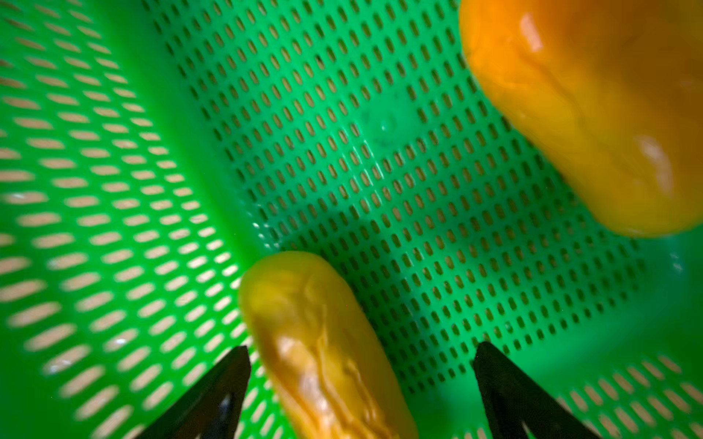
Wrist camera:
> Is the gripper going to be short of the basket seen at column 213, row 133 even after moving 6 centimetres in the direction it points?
Yes
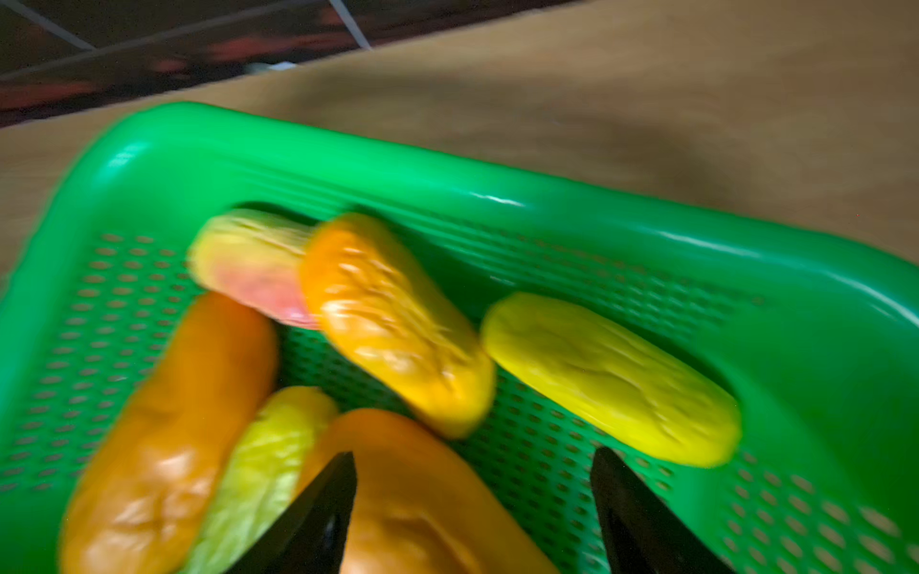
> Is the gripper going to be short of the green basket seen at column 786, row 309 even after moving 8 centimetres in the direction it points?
No
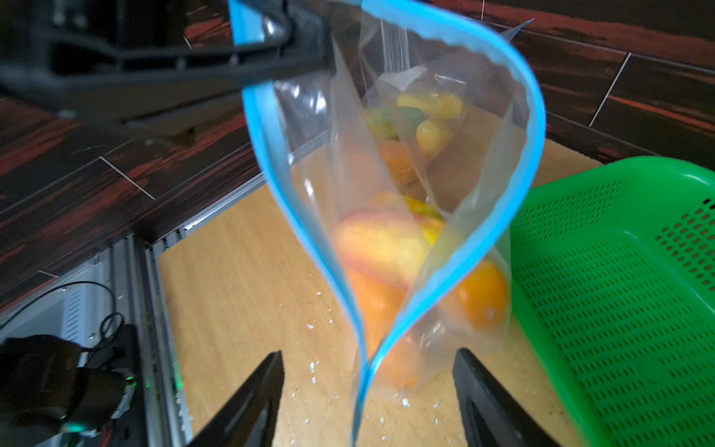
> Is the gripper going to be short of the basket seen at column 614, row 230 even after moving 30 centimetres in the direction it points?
No
